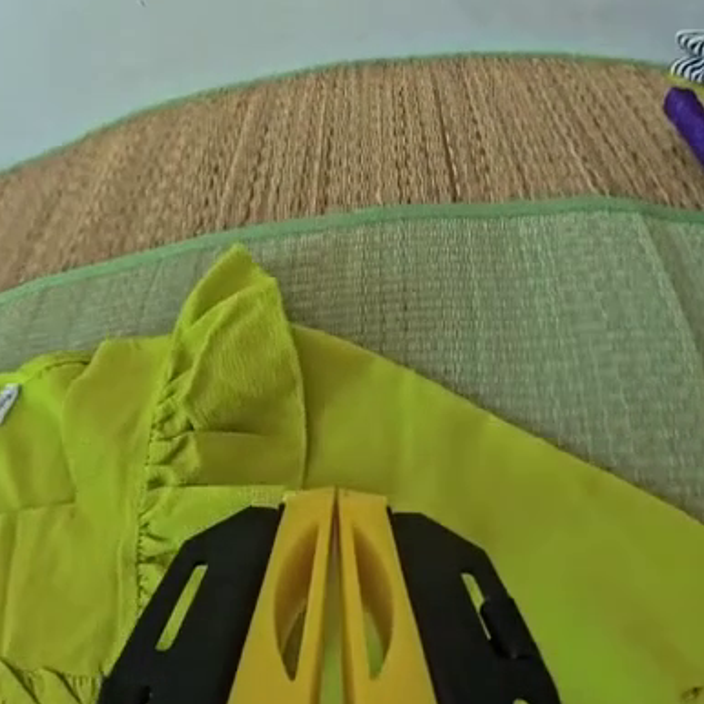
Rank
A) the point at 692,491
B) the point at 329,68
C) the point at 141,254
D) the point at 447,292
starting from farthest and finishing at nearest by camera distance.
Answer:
the point at 329,68 → the point at 141,254 → the point at 447,292 → the point at 692,491

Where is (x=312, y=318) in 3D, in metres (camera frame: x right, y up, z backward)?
(-0.024, 0.021, -0.319)

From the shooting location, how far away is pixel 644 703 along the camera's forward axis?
15.2 centimetres

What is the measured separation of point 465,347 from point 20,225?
0.499 m

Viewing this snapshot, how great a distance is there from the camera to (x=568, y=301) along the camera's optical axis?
29.2 cm

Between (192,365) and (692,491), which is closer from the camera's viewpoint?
(692,491)

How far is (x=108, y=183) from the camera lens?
49.3cm

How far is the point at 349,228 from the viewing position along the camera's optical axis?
1.189 ft

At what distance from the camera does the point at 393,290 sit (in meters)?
0.319

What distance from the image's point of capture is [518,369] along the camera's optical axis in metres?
0.272

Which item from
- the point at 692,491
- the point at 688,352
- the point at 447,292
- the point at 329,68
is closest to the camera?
the point at 692,491

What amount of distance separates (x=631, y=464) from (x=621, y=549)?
4.6 cm

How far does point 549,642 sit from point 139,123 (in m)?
0.640

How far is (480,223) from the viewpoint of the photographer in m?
0.345

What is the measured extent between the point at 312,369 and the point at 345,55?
1.403 ft

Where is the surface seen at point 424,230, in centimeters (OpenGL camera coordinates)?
(4.8, 8.3, -34.8)

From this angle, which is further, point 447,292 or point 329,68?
point 329,68

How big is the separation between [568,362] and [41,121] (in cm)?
67.3

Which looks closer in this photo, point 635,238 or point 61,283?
point 635,238

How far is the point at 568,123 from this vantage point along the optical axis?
1.359 feet

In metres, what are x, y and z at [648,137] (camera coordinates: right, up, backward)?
(0.249, 0.200, -0.396)

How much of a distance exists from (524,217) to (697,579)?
24.9 centimetres

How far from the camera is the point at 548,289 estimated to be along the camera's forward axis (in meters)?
0.300
